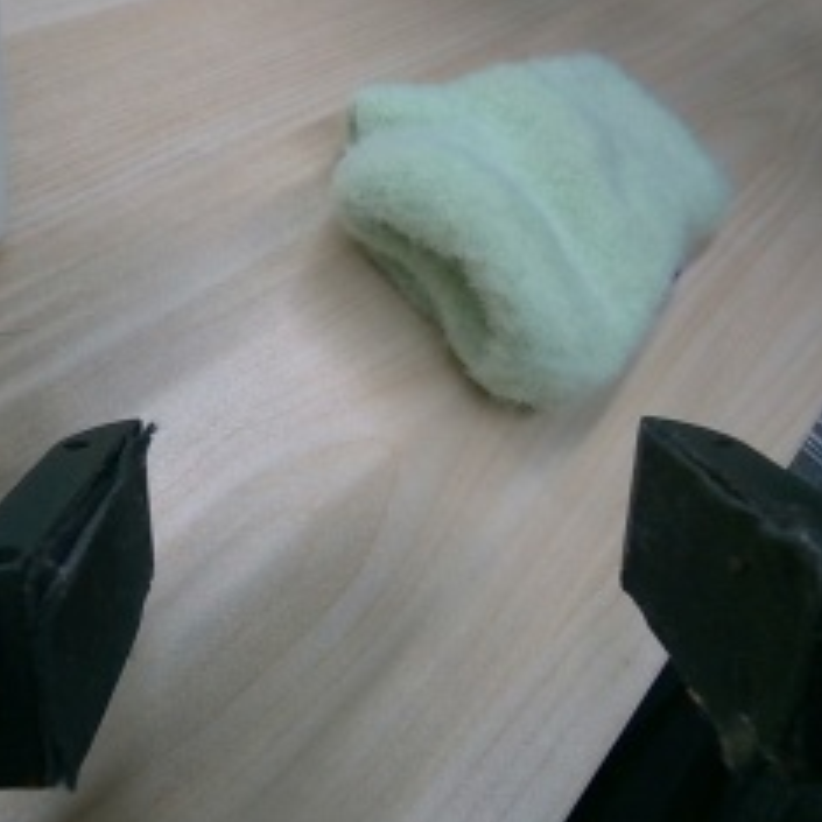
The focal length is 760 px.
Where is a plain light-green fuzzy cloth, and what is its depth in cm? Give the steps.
Position in the image: (529, 190)
Edge pixels: (413, 86), (650, 323)
Apparent size = √((650 - 413)² + (323 - 86)²) = 335 px
True size ≈ 7.6 cm
Distance from the camera = focal length · true size / apparent size = 760 · 7.6 / 335 = 17.2 cm
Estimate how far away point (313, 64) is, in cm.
19.7
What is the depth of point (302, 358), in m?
0.15
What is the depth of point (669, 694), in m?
0.14
